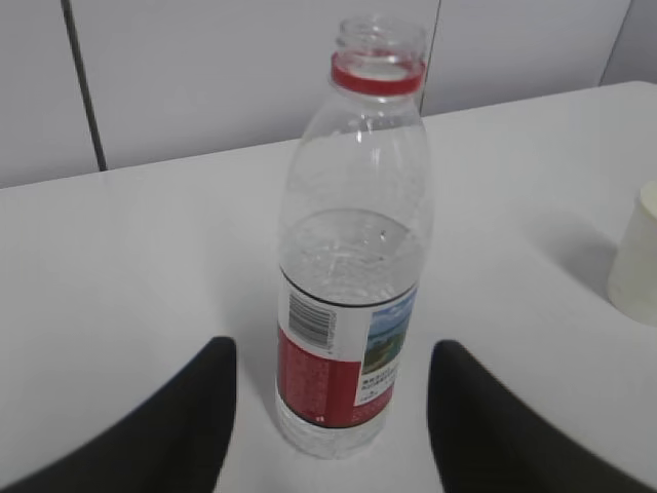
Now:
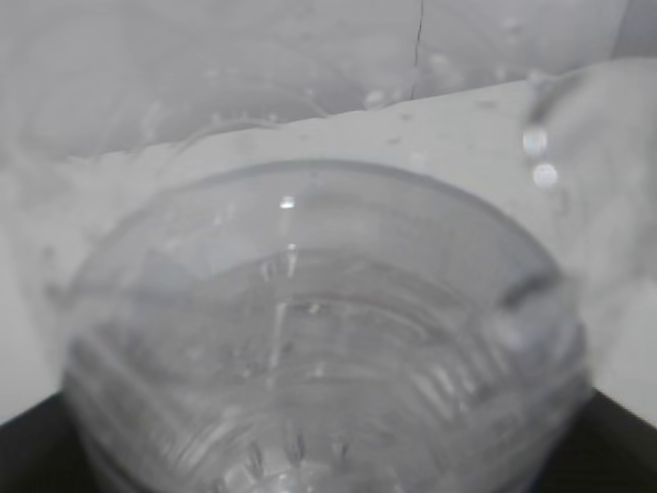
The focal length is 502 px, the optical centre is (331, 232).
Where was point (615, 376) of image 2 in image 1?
[506, 318]
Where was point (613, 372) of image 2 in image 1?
[506, 316]
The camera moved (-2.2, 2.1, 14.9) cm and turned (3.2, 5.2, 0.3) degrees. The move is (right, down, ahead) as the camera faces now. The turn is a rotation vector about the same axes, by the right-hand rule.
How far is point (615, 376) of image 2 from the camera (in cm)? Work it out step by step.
Same point in image 1: (506, 318)
Lens distortion: small
Without the rotation = (506, 318) rotated by (-3.2, -5.2, -0.3) degrees = (458, 344)
Shift in x = 458 - 615 = -157 px
Pixels from centre = 458 - 331 = 127 px
Depth = (focal length * move right - pixels from centre * move ahead) / shift = (502 * (-2.2) - 127 * 14.9) / (-157) = (-1104.4 - 1892.3) / (-157) = -2996.7 / (-157) = 19.1 cm
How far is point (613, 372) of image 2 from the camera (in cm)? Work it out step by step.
Same point in image 1: (506, 316)
Lens distortion: small
Without the rotation = (506, 316) rotated by (-3.2, -5.2, -0.3) degrees = (458, 342)
Shift in x = 458 - 613 = -155 px
Pixels from centre = 458 - 331 = 127 px
Depth = (focal length * move right - pixels from centre * move ahead) / shift = (502 * (-2.2) - 127 * 14.9) / (-155) = (-1104.4 - 1892.3) / (-155) = -2996.7 / (-155) = 19.3 cm
